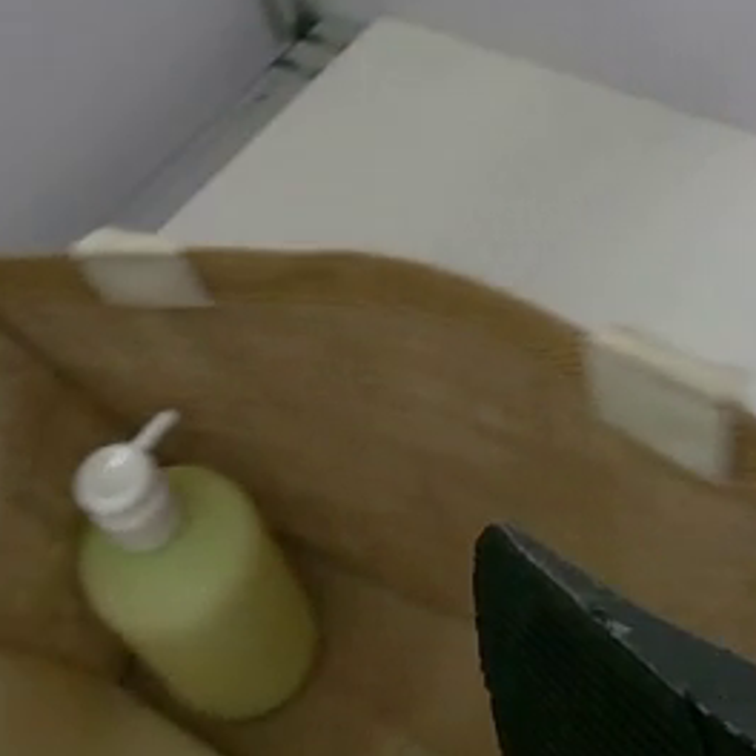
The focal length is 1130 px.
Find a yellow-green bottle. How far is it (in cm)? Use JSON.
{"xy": [210, 614], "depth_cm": 44.8}
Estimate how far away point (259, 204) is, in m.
0.72
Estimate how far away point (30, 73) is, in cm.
73.7
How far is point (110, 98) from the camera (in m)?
0.79
